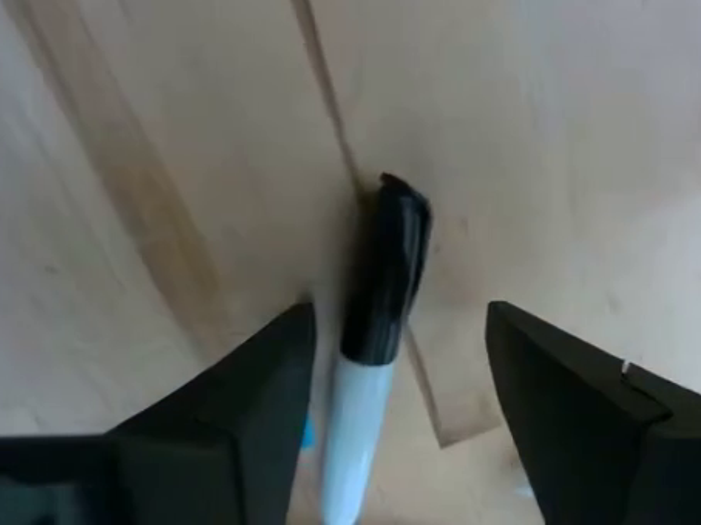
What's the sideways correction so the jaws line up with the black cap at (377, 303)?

Left 0.7 centimeters

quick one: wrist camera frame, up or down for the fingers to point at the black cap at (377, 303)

Up

